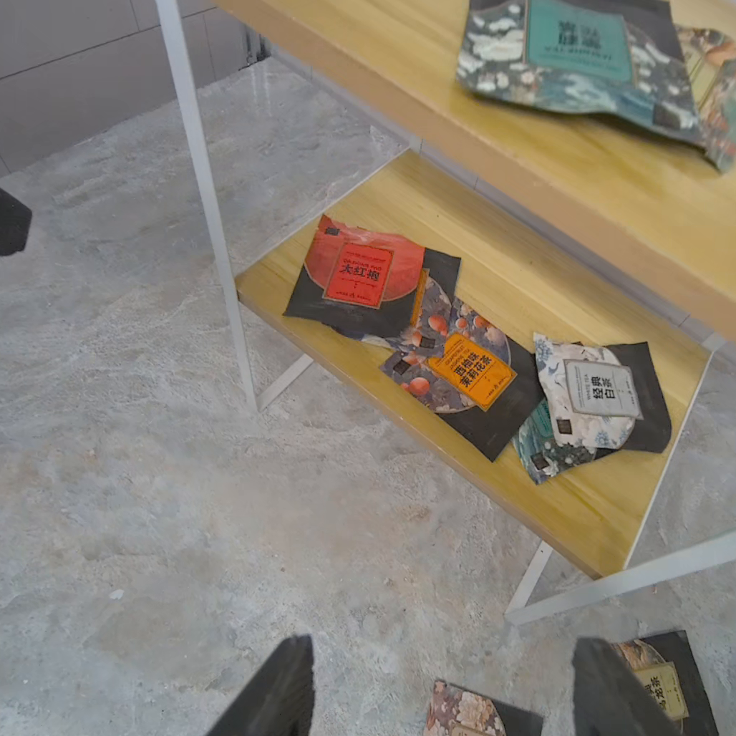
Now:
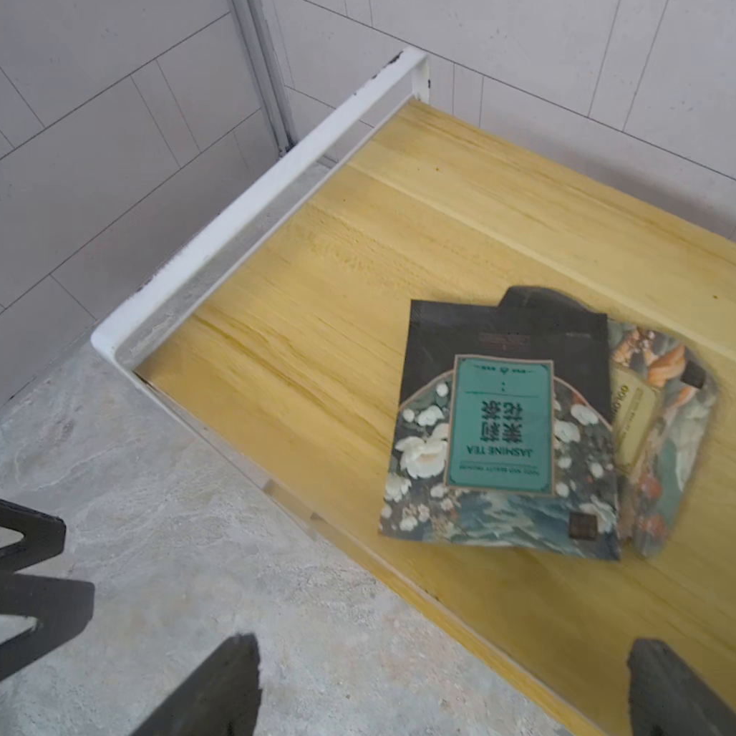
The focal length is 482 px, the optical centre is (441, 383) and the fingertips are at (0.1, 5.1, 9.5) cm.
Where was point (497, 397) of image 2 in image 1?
[572, 21]
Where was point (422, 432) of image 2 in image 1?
[494, 33]
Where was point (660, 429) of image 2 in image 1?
[724, 87]
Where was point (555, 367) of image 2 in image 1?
[625, 20]
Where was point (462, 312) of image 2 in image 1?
out of view
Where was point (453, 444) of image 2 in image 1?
[529, 42]
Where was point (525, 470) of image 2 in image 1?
[606, 67]
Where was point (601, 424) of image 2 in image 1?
[673, 63]
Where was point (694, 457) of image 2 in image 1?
out of view
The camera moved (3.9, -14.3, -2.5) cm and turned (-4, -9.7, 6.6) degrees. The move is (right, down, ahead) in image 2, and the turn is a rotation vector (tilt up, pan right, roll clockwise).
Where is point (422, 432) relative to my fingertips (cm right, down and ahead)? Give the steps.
In image 1: (494, 33)
Lens distortion: small
With the camera's turn undone = (494, 33) rotated by (4, 9.7, -6.6) degrees = (537, -41)
Shift in y = -41 − 432 = -473 px
Pixels from centre = -41 − 383 = -424 px
Depth = (focal length × move down − pixels from centre × move ahead) / shift = (482 × (-14.3) − (-424) × (-2.5)) / (-473) = (-6892.6 − 1060) / (-473) = -7952.6 / (-473) = 16.8 cm
Right of the camera = (x − centre x) × depth / focal length = (422 − 441) × 16.8 / 482 = -0.7 cm
Down from the camera = (y − centre y) × depth / focal length = (432 − 383) × 16.8 / 482 = 1.7 cm
Offset = (right, down, depth) − fingertips = (-0.7, 1.7, 16.8) − (0.1, 5.1, 9.5) = (-0.8, -3.4, 7.3) cm
Is that point where the fingertips would close? no
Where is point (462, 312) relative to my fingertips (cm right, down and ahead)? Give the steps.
In image 1: out of view, so can't triangulate
Estimated depth ≈ 19.5 cm
Right of the camera ≈ 0.9 cm
Down from the camera ≈ -2.7 cm
Offset = (right, down, depth) − fingertips = (0.9, -2.7, 19.5) − (0.1, 5.1, 9.5) = (0.8, -7.8, 10.0) cm
Is that point where the fingertips would close? no
